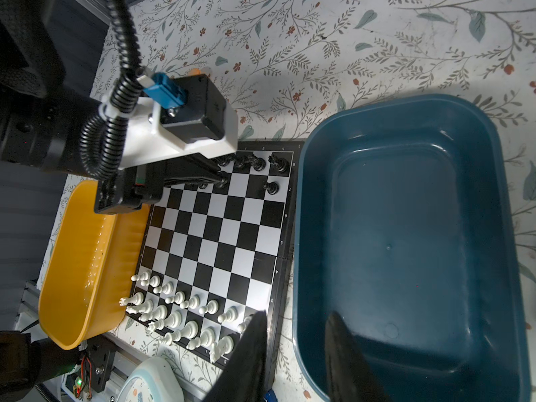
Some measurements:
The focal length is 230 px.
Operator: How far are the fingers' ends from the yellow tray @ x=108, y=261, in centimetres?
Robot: The distance separating the yellow tray @ x=108, y=261 from the fingertips is 39.3 cm.
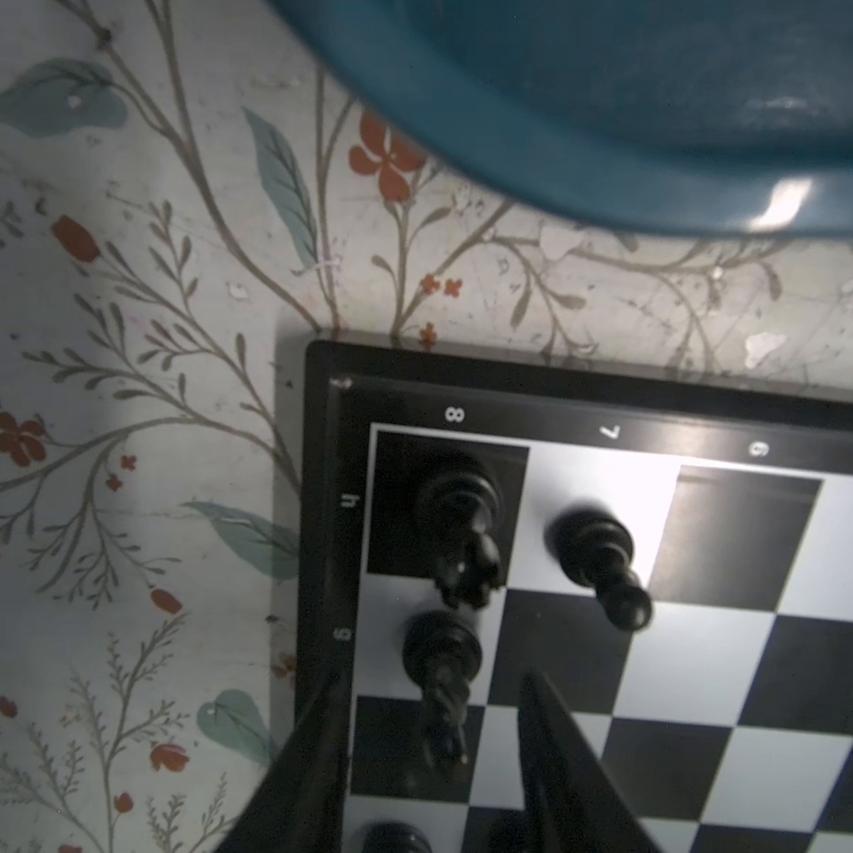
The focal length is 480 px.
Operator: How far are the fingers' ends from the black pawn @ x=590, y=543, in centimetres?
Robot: The distance separating the black pawn @ x=590, y=543 from the fingertips is 4.4 cm.
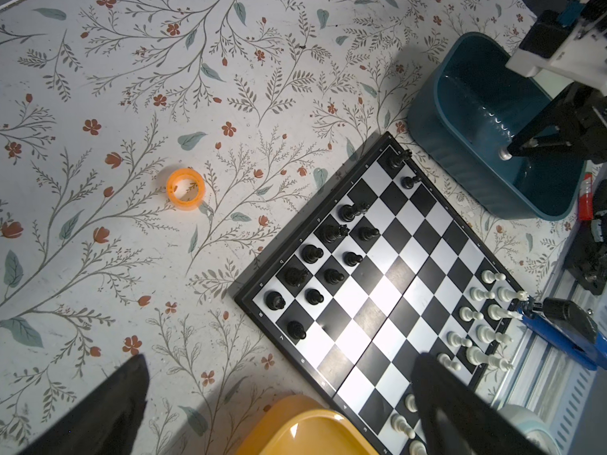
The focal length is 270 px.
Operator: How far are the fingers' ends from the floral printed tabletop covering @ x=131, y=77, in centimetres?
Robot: The distance separating the floral printed tabletop covering @ x=131, y=77 from the fingertips is 33.1 cm.
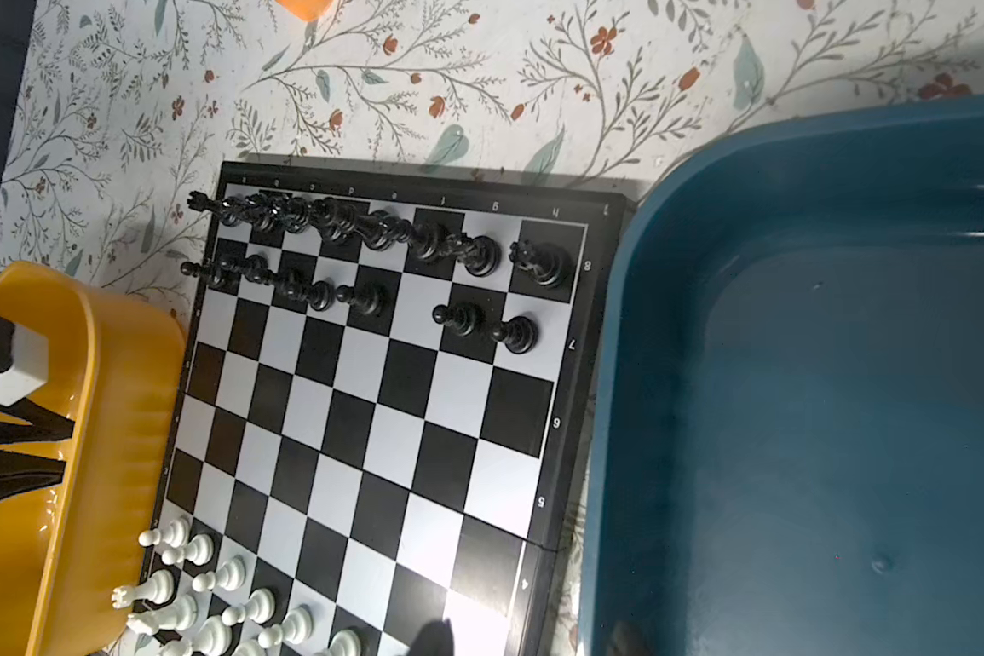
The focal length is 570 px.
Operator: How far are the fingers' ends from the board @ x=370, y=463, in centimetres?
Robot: The distance separating the board @ x=370, y=463 from the fingertips is 20.9 cm.
